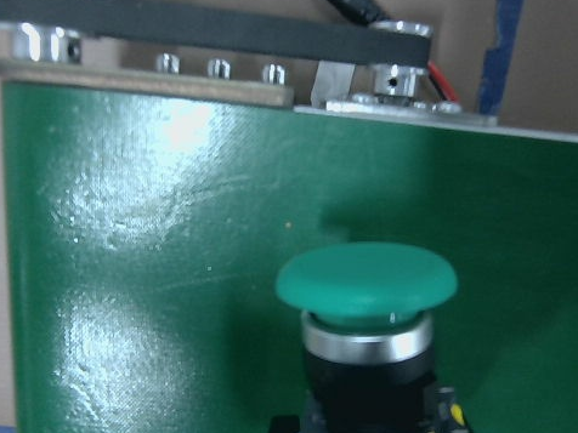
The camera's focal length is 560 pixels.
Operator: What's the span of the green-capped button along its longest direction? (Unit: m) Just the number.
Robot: 0.04
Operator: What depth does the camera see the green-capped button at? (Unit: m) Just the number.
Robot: 0.13
